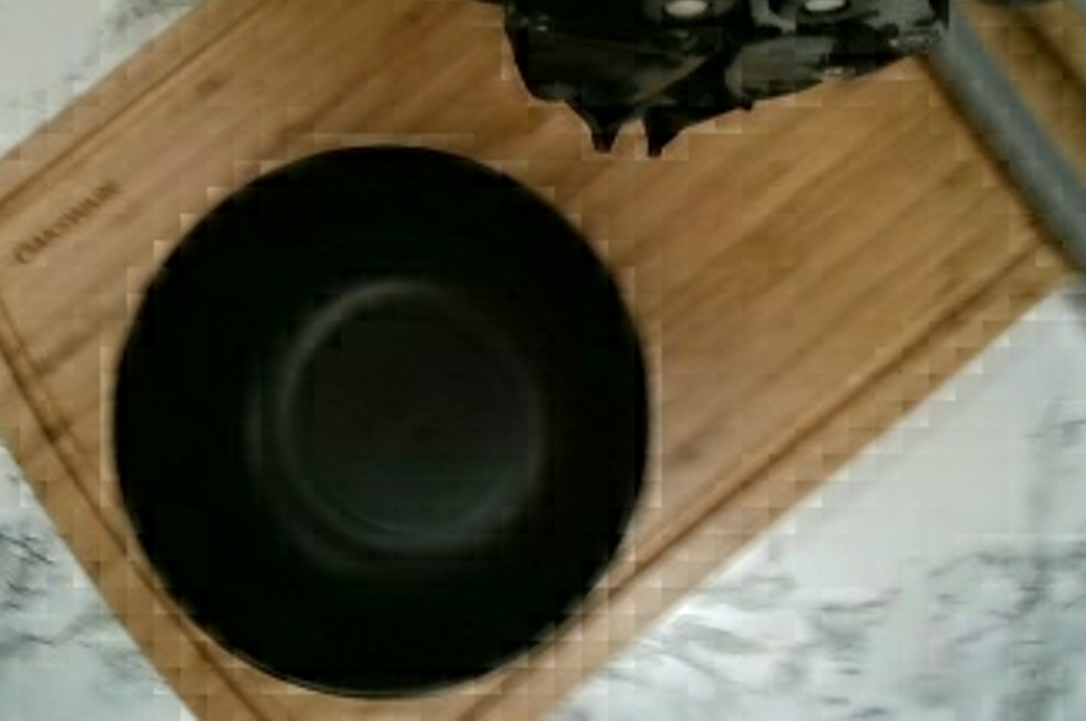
the round matte black bowl width, estimated ... 16.8 cm
the bamboo cutting board near (827, 248) distance to camera ... 37.8 cm
